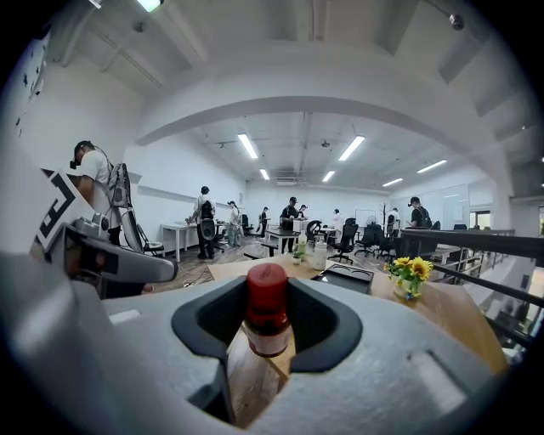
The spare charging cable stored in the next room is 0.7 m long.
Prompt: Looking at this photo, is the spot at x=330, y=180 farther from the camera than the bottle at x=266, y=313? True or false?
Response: True.

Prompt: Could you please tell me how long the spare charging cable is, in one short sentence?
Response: The spare charging cable is 0.7 m long.

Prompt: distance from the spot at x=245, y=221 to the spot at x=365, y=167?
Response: Roughly 5.9 metres.

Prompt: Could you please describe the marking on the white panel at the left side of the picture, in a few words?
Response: Bold black markings on white

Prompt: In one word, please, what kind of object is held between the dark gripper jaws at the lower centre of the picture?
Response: Bottle

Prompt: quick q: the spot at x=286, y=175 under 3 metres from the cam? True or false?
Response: False.

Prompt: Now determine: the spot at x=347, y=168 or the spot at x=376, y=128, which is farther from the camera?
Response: The farther one is the spot at x=347, y=168.

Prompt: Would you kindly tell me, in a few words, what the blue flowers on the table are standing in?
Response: The flowers are yellow, in a glass vase

